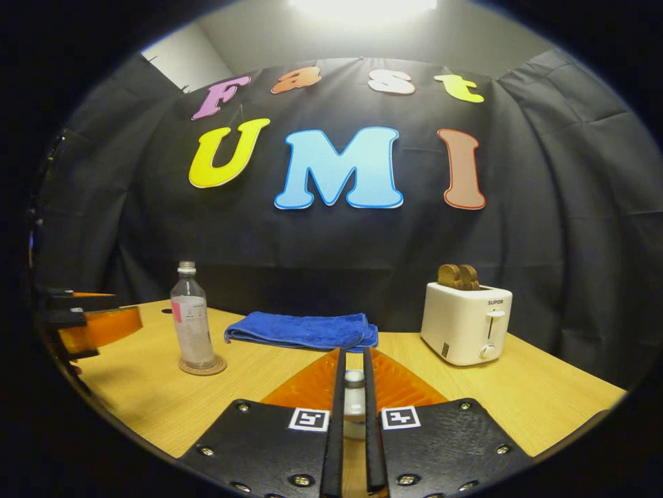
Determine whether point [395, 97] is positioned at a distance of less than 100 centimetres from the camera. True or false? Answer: true
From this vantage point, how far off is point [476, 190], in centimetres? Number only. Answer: 54.1
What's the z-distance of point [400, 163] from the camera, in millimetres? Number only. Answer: 570
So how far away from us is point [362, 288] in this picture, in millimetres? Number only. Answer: 572
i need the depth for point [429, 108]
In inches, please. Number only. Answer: 22.6
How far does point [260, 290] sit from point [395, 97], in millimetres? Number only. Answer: 866
